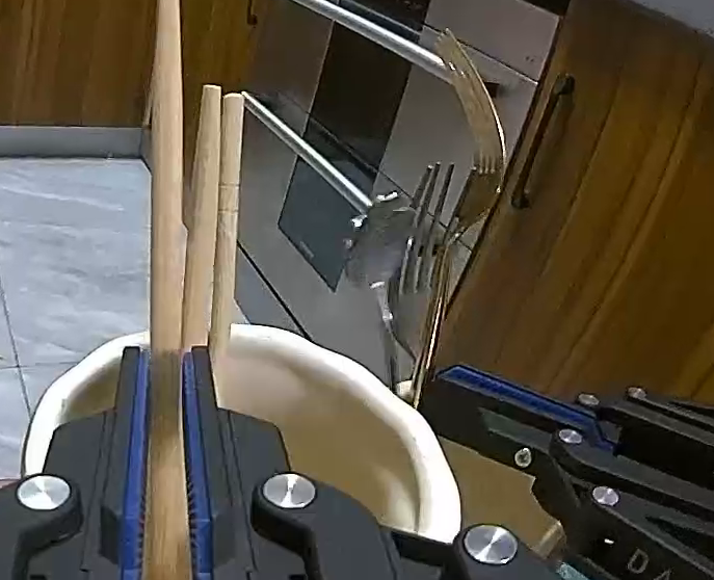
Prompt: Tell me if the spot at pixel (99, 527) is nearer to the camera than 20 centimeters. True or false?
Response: true

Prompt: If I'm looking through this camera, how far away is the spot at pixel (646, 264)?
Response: The spot at pixel (646, 264) sits about 57.5 centimeters away.

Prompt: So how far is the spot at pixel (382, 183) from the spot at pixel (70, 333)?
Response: 58.9 centimeters

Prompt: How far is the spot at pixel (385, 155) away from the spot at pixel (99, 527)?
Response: Straight line: 81.8 centimeters.

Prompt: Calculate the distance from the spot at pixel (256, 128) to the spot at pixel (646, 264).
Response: About 76.2 centimeters, straight-line.

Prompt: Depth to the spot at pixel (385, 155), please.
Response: The depth is 86.0 centimeters.

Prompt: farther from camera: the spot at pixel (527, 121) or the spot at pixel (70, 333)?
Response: That would be the spot at pixel (70, 333).

